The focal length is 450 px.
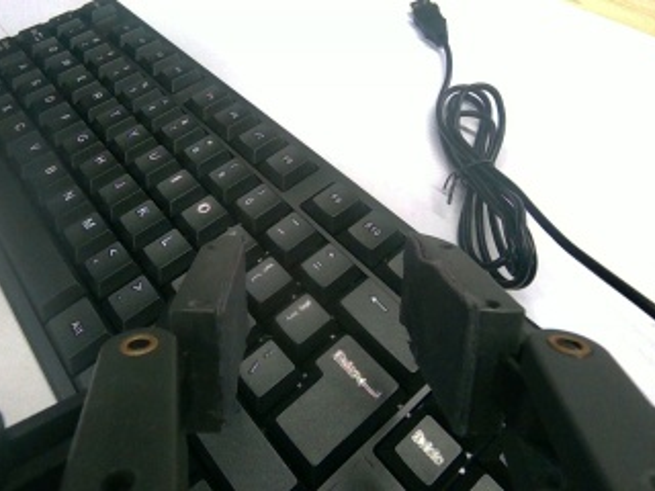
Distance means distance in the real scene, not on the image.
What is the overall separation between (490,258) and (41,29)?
0.880 feet

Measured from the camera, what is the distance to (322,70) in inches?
10.03

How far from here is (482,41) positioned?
277 mm

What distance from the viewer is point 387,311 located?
142mm

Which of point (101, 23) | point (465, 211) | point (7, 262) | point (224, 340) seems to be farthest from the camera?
point (101, 23)

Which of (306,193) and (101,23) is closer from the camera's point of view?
(306,193)

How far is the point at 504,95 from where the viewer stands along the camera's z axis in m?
0.247

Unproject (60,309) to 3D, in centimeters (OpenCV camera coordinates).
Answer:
(-9.0, 2.2, 14.2)

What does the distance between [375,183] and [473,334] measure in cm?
14.0

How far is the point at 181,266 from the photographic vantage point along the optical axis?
15.3cm

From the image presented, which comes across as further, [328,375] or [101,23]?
[101,23]

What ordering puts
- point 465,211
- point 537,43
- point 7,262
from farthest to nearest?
point 537,43
point 465,211
point 7,262

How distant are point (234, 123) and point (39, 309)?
10.6 cm

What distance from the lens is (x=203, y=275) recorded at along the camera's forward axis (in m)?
0.083

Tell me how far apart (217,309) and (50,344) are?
0.327 feet

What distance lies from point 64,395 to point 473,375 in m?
0.116

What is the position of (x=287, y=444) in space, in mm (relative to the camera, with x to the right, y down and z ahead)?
(-11, 54, 121)

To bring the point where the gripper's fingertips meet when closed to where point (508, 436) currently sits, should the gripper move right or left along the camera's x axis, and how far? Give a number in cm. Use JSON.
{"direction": "right", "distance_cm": 3.1}

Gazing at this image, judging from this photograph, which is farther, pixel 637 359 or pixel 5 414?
pixel 637 359

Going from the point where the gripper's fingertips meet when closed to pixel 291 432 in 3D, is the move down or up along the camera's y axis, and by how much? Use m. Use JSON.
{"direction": "down", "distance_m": 0.045}

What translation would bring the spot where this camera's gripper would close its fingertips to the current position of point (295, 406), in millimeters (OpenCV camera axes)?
(-7, 39, 12)

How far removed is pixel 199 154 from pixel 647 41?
10.88 inches

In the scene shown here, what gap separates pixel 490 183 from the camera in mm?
188

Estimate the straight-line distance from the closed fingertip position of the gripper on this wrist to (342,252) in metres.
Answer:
0.044

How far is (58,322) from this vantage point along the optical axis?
13.8 cm

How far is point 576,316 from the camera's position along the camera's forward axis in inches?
6.64

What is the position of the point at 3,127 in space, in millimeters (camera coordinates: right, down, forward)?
(-150, -55, 191)
